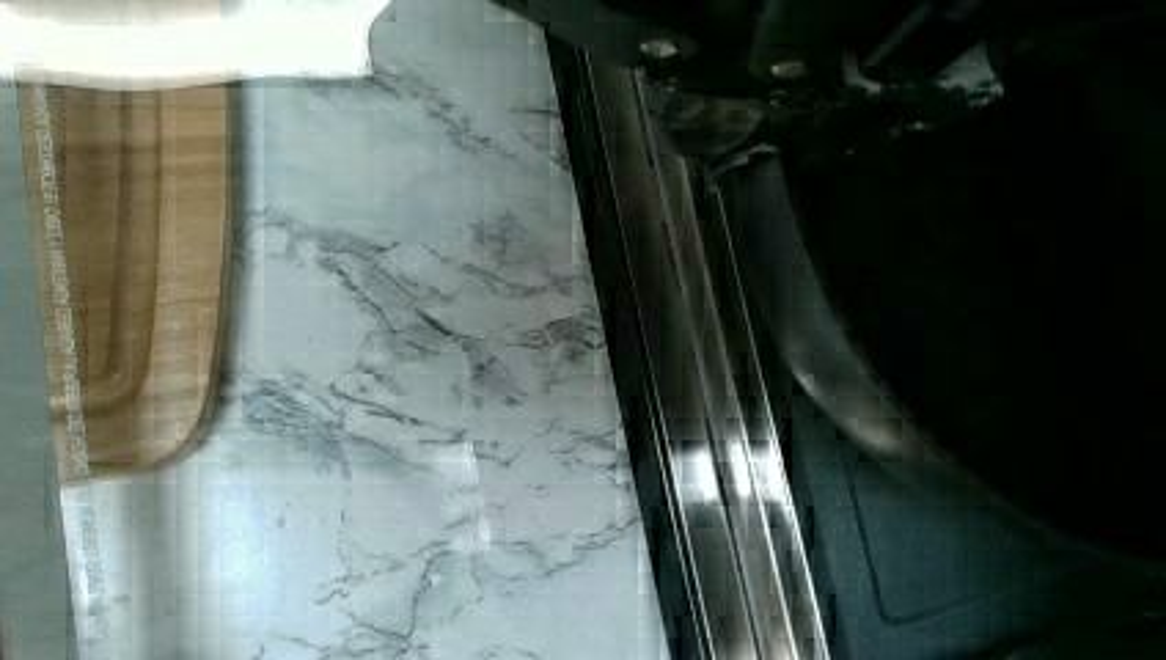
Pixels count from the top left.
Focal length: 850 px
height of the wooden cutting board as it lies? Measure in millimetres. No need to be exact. approx. 71 millimetres
